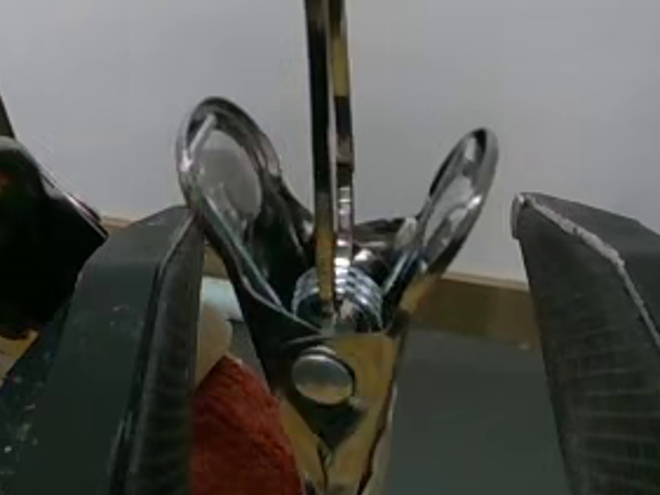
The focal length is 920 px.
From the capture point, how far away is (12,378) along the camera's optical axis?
0.074 m

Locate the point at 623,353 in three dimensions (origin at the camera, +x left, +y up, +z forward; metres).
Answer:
(-0.024, -0.009, 0.080)

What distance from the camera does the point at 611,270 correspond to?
0.271ft

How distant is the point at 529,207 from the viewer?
105 millimetres

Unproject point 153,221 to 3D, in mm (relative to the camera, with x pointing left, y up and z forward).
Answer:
(18, 3, 96)

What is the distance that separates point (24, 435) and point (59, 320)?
0.013 metres

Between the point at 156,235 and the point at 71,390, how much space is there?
2.4 cm

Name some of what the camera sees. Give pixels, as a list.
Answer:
- metal clip [332, 367]

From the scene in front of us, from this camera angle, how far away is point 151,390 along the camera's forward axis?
0.072 m

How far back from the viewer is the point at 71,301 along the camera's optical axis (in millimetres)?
80

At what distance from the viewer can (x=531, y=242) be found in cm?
10.4

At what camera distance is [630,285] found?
3.12 inches

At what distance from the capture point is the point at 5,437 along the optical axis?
6.8 centimetres
